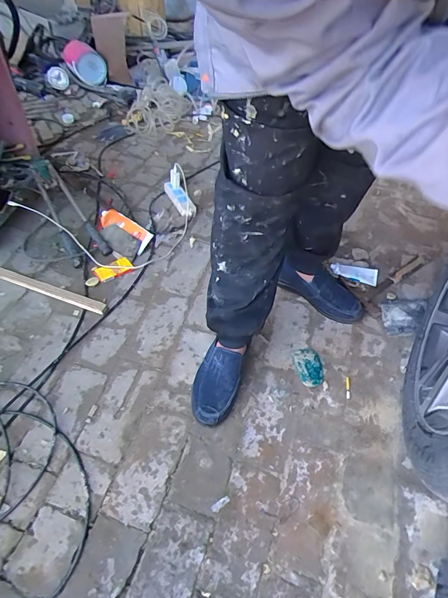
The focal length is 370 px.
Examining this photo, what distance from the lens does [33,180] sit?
1.102 m

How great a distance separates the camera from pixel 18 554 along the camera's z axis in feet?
2.164

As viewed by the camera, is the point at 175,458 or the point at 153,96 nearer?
the point at 175,458

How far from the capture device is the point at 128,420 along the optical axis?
0.819 metres

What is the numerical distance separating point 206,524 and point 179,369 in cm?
33.4

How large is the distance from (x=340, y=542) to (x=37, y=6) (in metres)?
2.596

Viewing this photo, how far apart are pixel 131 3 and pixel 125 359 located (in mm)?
1759

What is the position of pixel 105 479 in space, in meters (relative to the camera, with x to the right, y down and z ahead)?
(-0.240, 0.364, 0.743)

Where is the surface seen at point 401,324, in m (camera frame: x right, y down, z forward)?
(0.485, 0.070, 1.007)

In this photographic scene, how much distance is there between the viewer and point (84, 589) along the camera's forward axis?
2.083 feet

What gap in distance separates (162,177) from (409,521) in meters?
1.272

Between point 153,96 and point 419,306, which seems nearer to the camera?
point 419,306

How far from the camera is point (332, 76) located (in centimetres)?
29.3

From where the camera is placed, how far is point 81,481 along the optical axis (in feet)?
2.414

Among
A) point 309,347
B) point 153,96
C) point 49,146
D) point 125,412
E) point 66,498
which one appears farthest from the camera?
point 153,96

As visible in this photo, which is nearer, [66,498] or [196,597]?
[196,597]

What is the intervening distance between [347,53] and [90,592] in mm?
840

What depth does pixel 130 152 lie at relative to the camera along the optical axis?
1.470 metres

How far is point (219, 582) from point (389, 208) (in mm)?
1217

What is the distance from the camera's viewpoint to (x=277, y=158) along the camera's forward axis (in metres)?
0.532

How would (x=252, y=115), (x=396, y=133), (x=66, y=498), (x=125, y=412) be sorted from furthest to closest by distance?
(x=125, y=412)
(x=66, y=498)
(x=252, y=115)
(x=396, y=133)

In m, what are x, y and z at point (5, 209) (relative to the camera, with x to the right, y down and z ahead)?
(-0.584, -0.238, 0.985)

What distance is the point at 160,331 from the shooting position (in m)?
0.968
